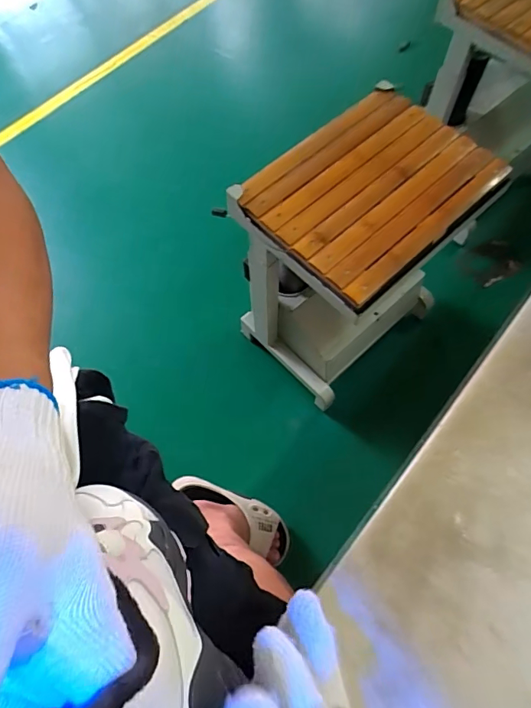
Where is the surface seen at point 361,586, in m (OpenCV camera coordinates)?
(0.057, 0.138, 0.275)

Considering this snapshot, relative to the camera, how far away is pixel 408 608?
26.7 cm

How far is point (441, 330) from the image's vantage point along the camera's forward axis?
1228 millimetres

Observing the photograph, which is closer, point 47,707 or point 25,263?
point 47,707

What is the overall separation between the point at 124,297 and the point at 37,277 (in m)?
1.715

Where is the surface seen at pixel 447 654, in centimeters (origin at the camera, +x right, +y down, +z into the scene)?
(10.2, 16.7, 25.9)

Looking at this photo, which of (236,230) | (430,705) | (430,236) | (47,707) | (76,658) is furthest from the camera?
(236,230)

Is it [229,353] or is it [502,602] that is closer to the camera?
[502,602]

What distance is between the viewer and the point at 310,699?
201 mm

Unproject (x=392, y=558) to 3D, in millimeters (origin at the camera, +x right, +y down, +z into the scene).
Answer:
(76, 123, 280)

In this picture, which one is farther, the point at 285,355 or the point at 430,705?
the point at 285,355

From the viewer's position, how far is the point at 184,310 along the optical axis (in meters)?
1.877

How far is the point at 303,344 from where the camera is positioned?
995mm

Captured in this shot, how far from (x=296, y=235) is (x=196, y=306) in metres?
1.214

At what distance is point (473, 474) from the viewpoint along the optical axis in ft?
0.972

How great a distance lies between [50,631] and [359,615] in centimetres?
17.5

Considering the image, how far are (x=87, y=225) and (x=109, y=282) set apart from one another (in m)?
0.240

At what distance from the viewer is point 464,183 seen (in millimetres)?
743

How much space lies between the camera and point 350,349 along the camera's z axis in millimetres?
1011

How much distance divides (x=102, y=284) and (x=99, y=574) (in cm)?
188.0

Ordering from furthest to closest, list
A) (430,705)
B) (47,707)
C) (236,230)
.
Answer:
(236,230)
(430,705)
(47,707)

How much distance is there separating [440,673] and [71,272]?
193.8cm

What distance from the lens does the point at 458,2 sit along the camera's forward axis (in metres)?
0.918
